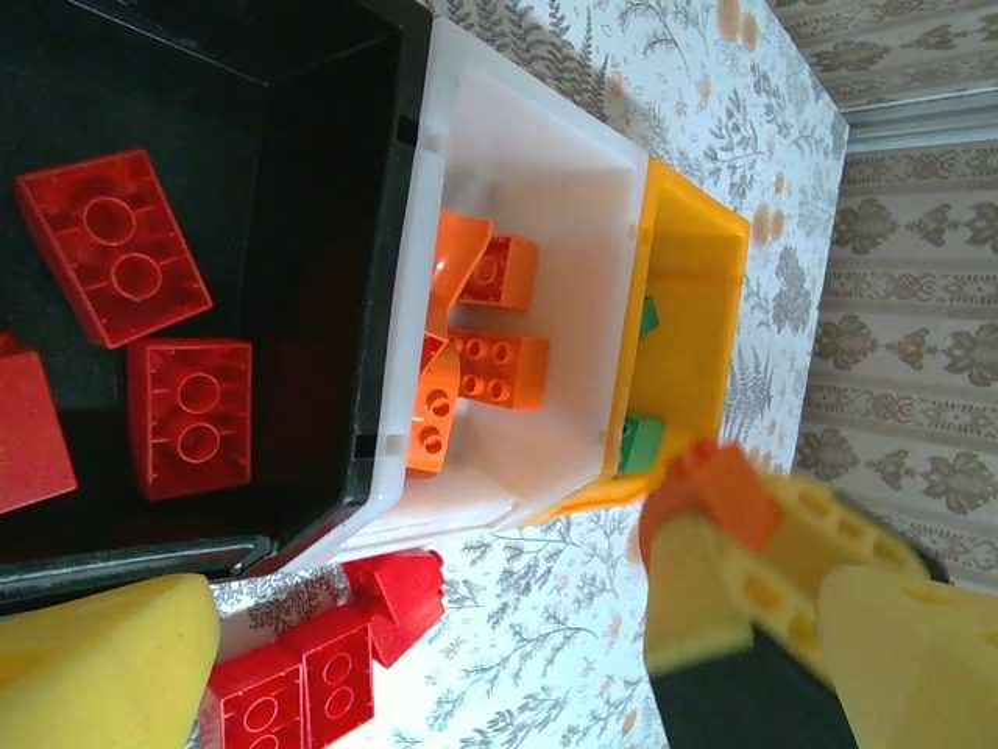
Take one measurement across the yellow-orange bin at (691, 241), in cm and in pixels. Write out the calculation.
Physical size: about 17.7 cm
Edge pixels: (616, 504), (714, 200)
Size in the image = sqrt((714 - 616)^2 + (504 - 200)^2) = 319 px
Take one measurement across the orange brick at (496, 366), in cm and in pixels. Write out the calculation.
Physical size: about 3.0 cm
Edge pixels: (493, 402), (500, 334)
Size in the image = sqrt((500 - 493)^2 + (402 - 334)^2) = 68 px
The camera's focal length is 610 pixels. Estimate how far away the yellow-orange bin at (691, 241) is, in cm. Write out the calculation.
Depth = focal length * physical size / size in the image = 610 * 17.7 / 319 = 33.8 cm
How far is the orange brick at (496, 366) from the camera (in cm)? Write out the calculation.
Depth = focal length * physical size / size in the image = 610 * 3.0 / 68 = 26.9 cm
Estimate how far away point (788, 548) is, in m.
0.170
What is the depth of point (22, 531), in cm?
16.1
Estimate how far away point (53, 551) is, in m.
0.154
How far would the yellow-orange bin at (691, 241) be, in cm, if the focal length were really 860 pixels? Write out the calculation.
Depth = focal length * physical size / size in the image = 860 * 17.7 / 319 = 47.7 cm
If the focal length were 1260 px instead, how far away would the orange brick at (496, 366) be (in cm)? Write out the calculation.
Depth = focal length * physical size / size in the image = 1260 * 3.0 / 68 = 55.6 cm
